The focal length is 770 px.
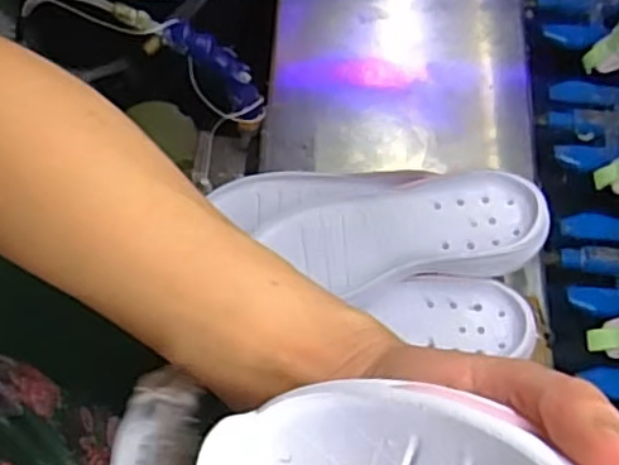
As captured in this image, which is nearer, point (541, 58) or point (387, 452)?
point (387, 452)

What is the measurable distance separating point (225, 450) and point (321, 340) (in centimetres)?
5.0

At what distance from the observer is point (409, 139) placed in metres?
0.670

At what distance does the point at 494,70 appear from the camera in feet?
2.265

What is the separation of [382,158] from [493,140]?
0.095 metres

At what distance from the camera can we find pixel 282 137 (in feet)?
2.187

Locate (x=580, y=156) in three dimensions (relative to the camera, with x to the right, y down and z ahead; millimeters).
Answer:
(242, -68, 698)

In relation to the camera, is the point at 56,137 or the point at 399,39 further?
the point at 399,39

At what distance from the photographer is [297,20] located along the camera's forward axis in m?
0.741

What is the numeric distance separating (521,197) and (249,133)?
25.8 centimetres

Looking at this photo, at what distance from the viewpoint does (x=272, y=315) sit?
0.899 feet

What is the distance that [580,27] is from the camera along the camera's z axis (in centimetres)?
74.0

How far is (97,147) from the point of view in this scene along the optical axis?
28.8cm

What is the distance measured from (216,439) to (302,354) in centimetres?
4.1

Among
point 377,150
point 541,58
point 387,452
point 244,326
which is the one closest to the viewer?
point 387,452

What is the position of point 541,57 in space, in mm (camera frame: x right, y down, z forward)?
(224, -170, 755)

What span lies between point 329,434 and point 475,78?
50.4 cm

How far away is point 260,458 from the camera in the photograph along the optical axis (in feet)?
0.835

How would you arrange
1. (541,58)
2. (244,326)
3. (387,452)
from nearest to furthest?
(387,452), (244,326), (541,58)

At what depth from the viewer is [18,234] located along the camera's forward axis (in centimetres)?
29.0

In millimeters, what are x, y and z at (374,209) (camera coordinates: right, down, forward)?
(49, -18, 590)

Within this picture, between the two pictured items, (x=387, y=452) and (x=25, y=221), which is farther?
(x=25, y=221)

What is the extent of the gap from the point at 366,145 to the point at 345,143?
0.019 m
